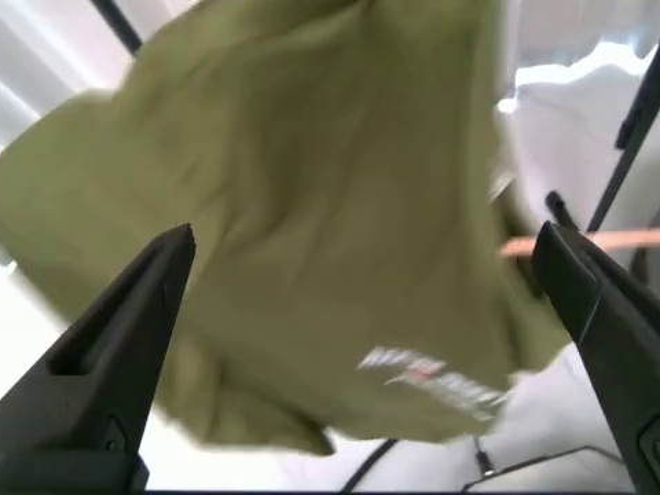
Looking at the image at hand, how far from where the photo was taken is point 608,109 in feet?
4.712

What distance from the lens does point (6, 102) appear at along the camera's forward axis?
1.254 m

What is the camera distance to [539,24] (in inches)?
53.45

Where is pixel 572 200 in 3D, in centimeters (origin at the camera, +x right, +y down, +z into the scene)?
(71.6, -14.0, 131.3)

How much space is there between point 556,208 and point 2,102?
1.617m

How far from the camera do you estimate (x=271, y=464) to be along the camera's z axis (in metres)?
1.174

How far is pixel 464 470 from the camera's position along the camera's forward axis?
3.439 ft

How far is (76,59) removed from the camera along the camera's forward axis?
121.0cm

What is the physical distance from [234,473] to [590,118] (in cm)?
152.6

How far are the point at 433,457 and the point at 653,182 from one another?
0.994 metres

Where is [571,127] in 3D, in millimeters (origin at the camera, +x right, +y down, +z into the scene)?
(783, -390, 1443)

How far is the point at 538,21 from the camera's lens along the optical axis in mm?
1351

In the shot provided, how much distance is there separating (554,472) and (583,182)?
0.860 meters

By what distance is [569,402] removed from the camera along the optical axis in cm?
106.7

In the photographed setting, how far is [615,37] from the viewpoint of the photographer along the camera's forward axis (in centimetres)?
146.3

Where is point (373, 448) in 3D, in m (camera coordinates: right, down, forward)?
(0.109, 0.510, 1.120)

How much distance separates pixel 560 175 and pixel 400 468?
973 mm
